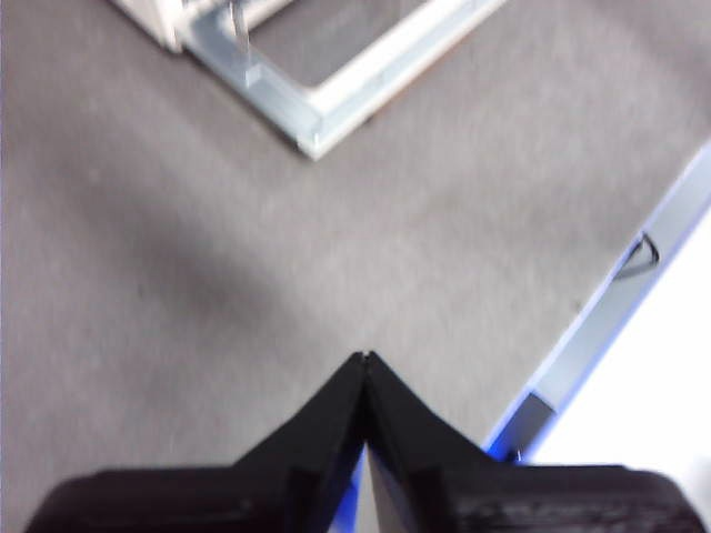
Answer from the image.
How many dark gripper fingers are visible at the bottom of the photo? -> There are two dark gripper fingers.
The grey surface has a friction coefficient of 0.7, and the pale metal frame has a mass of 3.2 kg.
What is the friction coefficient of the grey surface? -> It is 0.7.
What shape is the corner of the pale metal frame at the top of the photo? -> It is an L-shaped corner, roughly a right angle.
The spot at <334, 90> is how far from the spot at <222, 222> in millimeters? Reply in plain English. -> Going straight from the spot at <222, 222> to the spot at <334, 90> covers 138 mm.
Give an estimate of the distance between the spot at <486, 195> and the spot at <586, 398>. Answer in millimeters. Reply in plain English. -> A string stretched from the spot at <486, 195> to the spot at <586, 398> would measure 176 mm.
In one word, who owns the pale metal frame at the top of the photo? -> Unknown
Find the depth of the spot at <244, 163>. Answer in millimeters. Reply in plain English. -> The spot at <244, 163> has a depth from the camera of 419 mm.
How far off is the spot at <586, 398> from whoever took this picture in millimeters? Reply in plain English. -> The distance between the lens and the spot at <586, 398> is 370 mm.
